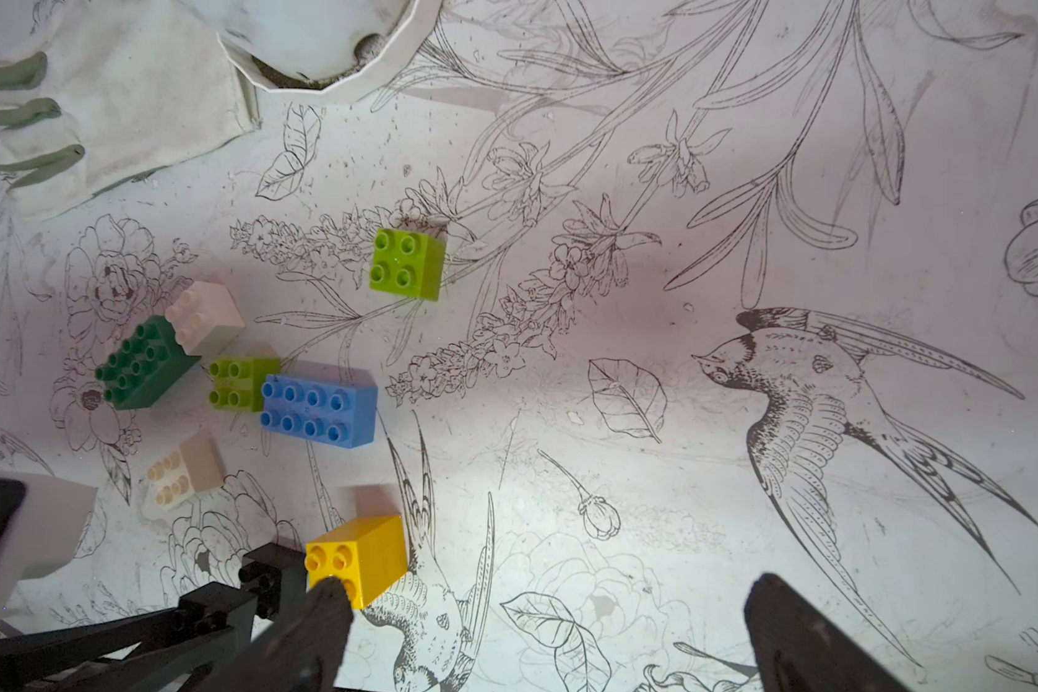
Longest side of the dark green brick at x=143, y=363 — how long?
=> 6 cm
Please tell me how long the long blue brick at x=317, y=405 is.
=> 7 cm
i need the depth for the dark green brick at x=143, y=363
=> 27 cm
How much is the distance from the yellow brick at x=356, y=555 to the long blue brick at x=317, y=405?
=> 8 cm
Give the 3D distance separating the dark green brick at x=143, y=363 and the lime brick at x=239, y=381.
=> 8 cm
